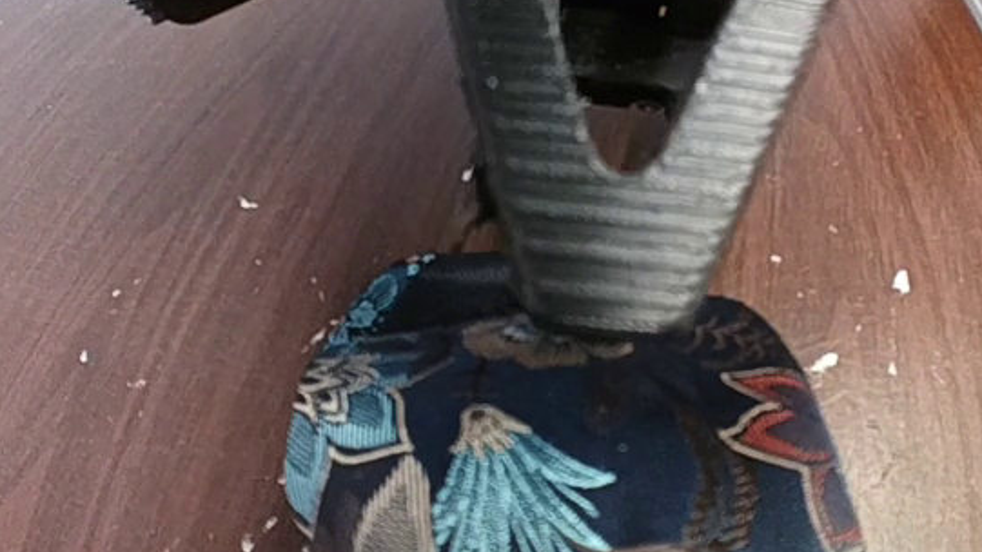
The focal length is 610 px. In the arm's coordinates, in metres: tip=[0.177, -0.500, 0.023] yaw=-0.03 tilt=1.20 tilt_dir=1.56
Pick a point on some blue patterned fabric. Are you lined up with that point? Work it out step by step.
Blue patterned fabric: at (487, 463)
Spot straight below the gripper: (584, 513)
Offset right in the image: about -0.007 m
Offset up in the image: about -0.009 m, ignoring height (the point only appears above the landing spot because of the viewpoint)
Image right, in the arm's axes = (cos(yaw), sin(yaw)) = (cos(-0.03), sin(-0.03)) = (1.000, -0.030)
Image up, in the arm's axes = (-sin(yaw), cos(yaw)) = (0.030, 1.000)
Move = offset right * image right + offset up * image up = -0.007 * (1.000, -0.030) + (-0.009) * (0.030, 1.000) = (-0.007, -0.009) m
New position = tip + move = (0.177, -0.500) + (-0.007, -0.009) = (0.170, -0.509) m
Distance to move = sqrt((-0.007)^2 + (-0.009)^2) = 0.011 m
Lined up (within 0.02 m)? 0.011 < 0.02, so yes
